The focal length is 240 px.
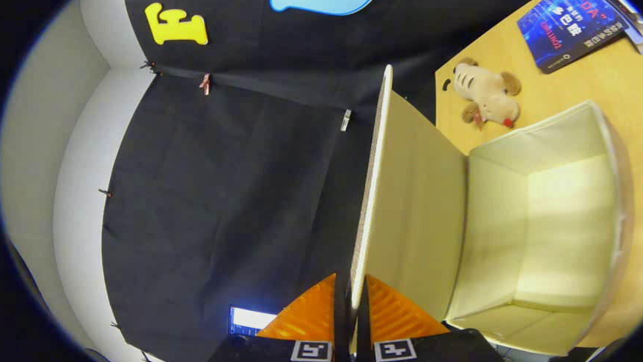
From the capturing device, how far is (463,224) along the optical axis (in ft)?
0.84

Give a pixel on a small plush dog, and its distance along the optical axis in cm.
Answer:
(487, 95), 39.1 cm

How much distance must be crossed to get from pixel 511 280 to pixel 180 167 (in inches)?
45.05

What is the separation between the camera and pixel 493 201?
26.5 cm

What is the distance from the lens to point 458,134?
23.56 inches

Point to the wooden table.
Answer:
(642, 86)

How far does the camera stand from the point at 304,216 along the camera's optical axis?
0.96 metres

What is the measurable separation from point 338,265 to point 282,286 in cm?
24.6

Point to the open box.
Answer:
(605, 198)

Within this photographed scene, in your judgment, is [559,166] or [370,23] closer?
[559,166]

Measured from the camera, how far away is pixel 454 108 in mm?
641

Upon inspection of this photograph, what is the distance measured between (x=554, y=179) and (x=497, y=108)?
0.689ft

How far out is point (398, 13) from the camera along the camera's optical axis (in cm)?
54.3

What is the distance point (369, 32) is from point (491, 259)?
2.691 feet

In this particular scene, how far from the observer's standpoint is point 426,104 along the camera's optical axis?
939mm

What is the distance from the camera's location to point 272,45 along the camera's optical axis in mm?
809

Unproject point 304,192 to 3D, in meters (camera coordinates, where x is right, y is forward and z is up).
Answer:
(-0.068, 0.981, -0.051)

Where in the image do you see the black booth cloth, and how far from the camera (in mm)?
(228,198), 927 mm

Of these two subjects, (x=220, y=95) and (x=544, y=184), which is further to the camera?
(x=220, y=95)

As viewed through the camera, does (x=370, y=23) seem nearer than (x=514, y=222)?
No

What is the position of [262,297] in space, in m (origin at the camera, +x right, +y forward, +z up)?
(-0.251, 0.842, -0.526)

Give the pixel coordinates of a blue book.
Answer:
(568, 24)
